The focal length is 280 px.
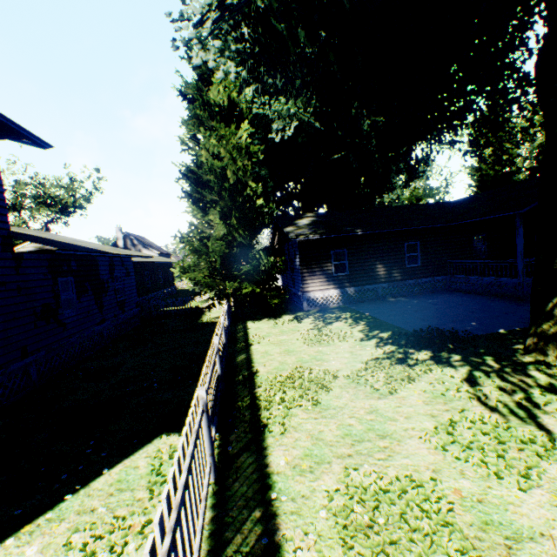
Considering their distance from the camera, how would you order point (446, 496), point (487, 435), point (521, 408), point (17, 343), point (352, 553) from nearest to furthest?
point (352, 553)
point (446, 496)
point (487, 435)
point (521, 408)
point (17, 343)

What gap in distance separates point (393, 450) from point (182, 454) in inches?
140

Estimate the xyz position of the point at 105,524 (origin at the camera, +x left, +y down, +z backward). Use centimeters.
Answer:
(240, 341, -387)

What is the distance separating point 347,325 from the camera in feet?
42.5

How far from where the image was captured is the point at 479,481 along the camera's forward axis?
3.91 meters

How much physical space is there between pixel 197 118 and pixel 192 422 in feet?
50.1

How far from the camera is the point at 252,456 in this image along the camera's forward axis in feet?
16.1

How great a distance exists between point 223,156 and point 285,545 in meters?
14.7

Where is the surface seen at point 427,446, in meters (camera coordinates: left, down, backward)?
(-2.51, 2.83, -4.68)

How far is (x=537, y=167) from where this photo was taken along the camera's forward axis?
35781 mm

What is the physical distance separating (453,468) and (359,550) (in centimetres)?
199

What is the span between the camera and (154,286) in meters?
31.3

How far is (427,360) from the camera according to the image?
26.0 ft

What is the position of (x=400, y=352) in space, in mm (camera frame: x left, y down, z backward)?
(-3910, 2380, -8906)

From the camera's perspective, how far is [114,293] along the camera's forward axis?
1565cm

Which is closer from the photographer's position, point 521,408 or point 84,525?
point 84,525

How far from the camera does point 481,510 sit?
3494mm

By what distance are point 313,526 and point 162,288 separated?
3427 centimetres

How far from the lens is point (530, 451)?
171 inches

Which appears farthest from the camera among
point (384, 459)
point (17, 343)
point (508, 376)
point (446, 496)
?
point (17, 343)

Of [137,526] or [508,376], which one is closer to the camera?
[137,526]

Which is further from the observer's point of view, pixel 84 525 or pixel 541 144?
pixel 541 144

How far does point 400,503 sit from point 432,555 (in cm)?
59
